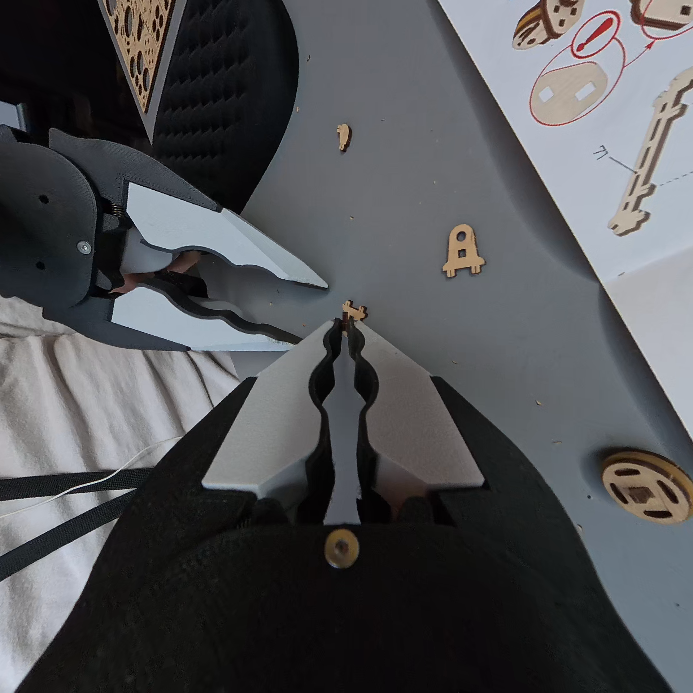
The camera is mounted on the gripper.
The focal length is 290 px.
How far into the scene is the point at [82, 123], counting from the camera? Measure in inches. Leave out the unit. 35.4
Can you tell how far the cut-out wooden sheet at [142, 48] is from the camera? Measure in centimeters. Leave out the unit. 28.1
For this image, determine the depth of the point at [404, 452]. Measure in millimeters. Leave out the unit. 71
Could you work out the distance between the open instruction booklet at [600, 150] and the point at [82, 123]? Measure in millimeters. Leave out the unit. 1363
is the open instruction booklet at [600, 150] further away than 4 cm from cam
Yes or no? Yes
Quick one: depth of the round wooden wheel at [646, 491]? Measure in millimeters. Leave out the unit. 87
